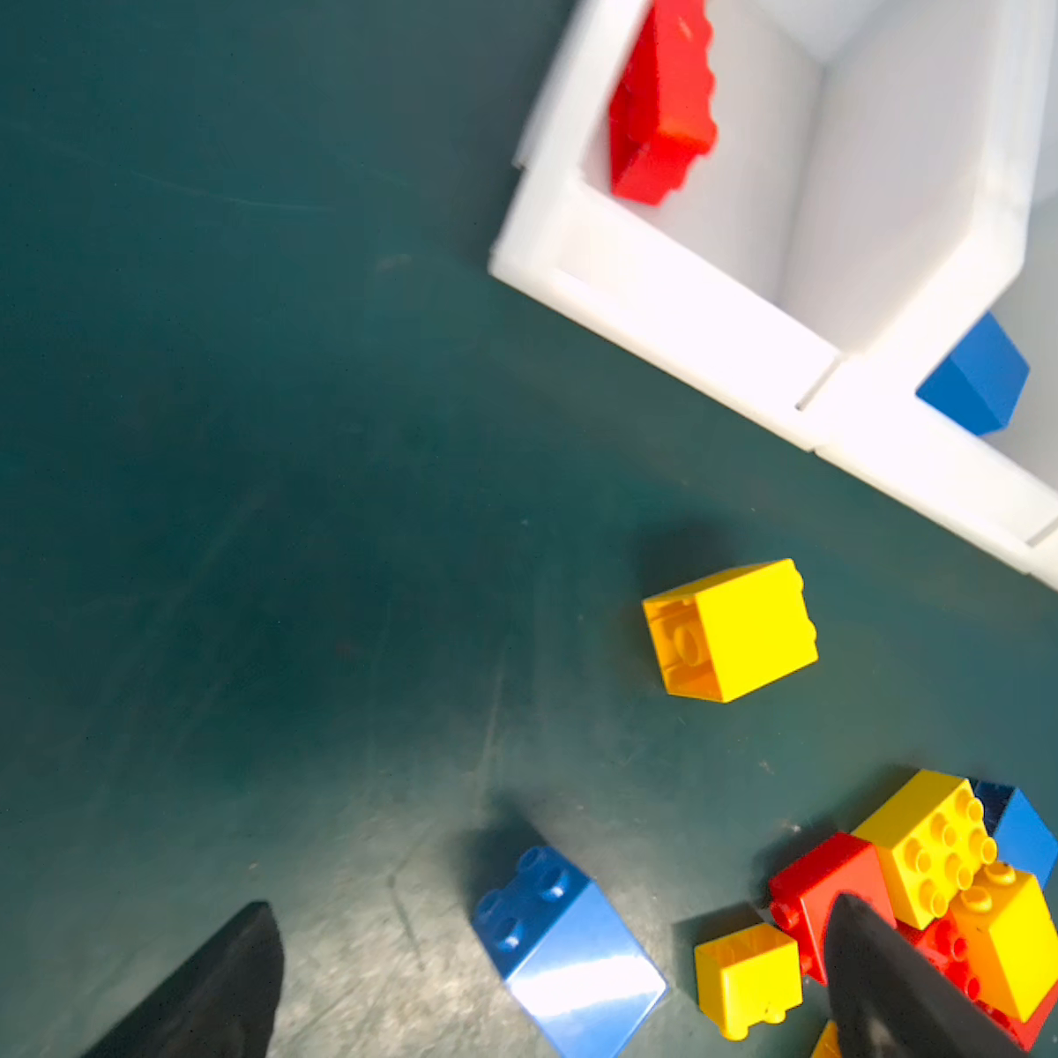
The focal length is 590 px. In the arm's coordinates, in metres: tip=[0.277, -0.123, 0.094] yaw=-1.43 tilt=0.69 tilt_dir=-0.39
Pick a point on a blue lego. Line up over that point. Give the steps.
Blue lego: pixel (570, 960)
Spot straight below the gripper: (443, 766)
Offset right in the image ≈ 0.026 m
Offset up in the image ≈ -0.041 m
Image right, in the arm's axes = (cos(yaw), sin(yaw)) = (cos(-1.43), sin(-1.43)) = (0.140, -0.990)
Image up, in the arm's axes = (-sin(yaw), cos(yaw)) = (0.990, 0.140)
Move = offset right × image right + offset up × image up = 0.026 × (0.140, -0.990) + (-0.041) × (0.990, 0.140) = (-0.037, -0.031) m
Goal = tip + move = (0.277, -0.123) + (-0.037, -0.031) = (0.240, -0.154) m
Distance to move = √((-0.037)² + (-0.031)²) = 0.048 m
Lined up before the move (within 0.02 m)? 0.048 ≥ 0.02, so no
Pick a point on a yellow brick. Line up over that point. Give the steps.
Yellow brick: pixel (935, 846)
Spot straight below the gripper: (443, 766)
Offset right in the image ≈ 0.179 m
Offset up in the image ≈ -0.039 m
Image right, in the arm's axes = (cos(yaw), sin(yaw)) = (cos(-1.43), sin(-1.43)) = (0.140, -0.990)
Image up, in the arm's axes = (-sin(yaw), cos(yaw)) = (0.990, 0.140)
Move = offset right × image right + offset up × image up = 0.179 × (0.140, -0.990) + (-0.039) × (0.990, 0.140) = (-0.014, -0.183) m
Goal = tip + move = (0.277, -0.123) + (-0.014, -0.183) = (0.263, -0.306) m
Distance to move = √((-0.014)² + (-0.183)²) = 0.184 m
Lined up before the move (within 0.02 m)? 0.184 ≥ 0.02, so no
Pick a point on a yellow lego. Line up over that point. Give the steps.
Yellow lego: pixel (729, 626)
Spot straight below the gripper: (443, 766)
Offset right in the image ≈ 0.080 m
Offset up in the image ≈ 0.038 m
Image right, in the arm's axes = (cos(yaw), sin(yaw)) = (cos(-1.43), sin(-1.43)) = (0.140, -0.990)
Image up, in the arm's axes = (-sin(yaw), cos(yaw)) = (0.990, 0.140)
Move = offset right × image right + offset up × image up = 0.080 × (0.140, -0.990) + 0.038 × (0.990, 0.140) = (0.049, -0.074) m
Goal = tip + move = (0.277, -0.123) + (0.049, -0.074) = (0.326, -0.197) m
Distance to move = √(0.049² + (-0.074)²) = 0.089 m
Lined up before the move (within 0.02 m)? 0.089 ≥ 0.02, so no
